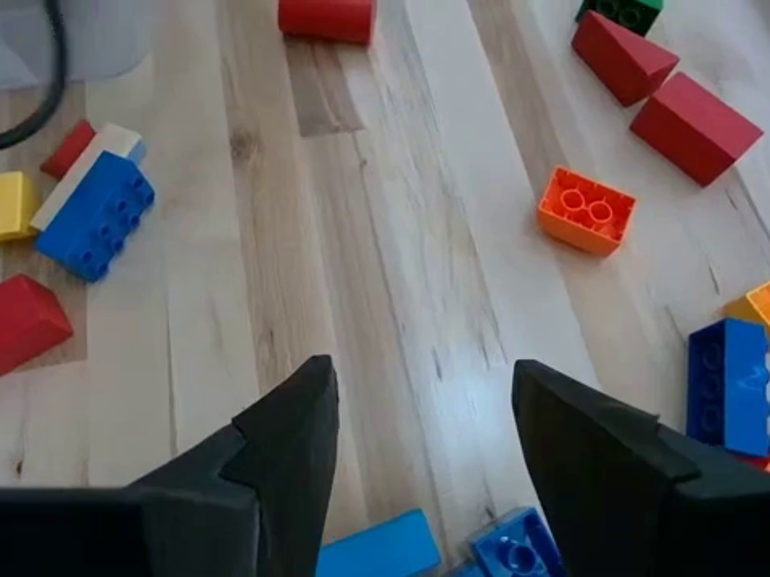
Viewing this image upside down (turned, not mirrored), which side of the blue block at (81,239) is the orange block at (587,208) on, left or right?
left
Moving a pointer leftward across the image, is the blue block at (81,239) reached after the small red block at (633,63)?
yes
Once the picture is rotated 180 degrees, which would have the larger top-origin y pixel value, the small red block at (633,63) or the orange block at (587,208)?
the small red block
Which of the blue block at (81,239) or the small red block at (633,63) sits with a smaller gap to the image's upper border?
the small red block
